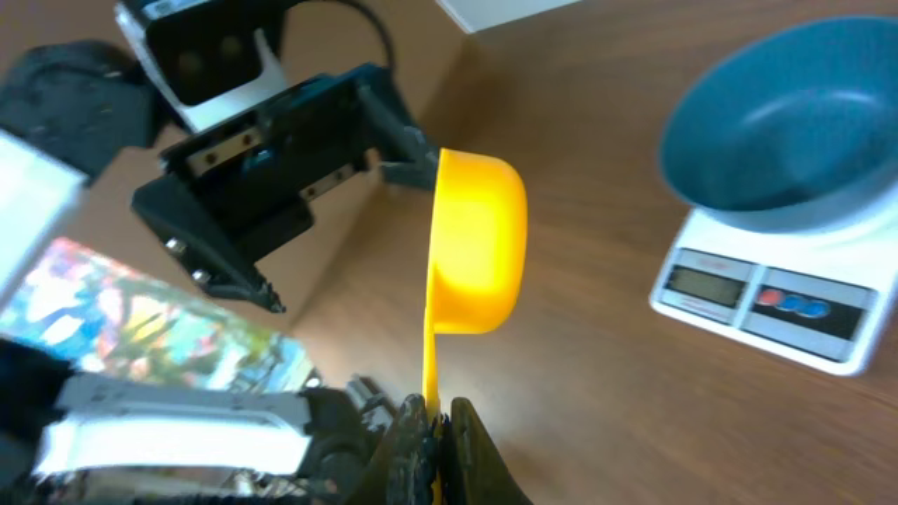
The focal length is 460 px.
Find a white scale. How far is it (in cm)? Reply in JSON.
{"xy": [790, 292], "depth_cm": 34.1}
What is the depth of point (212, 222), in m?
0.20
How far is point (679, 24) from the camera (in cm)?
59.5
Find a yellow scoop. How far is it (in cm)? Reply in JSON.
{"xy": [479, 226], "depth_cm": 13.2}
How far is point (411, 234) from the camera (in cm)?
82.1
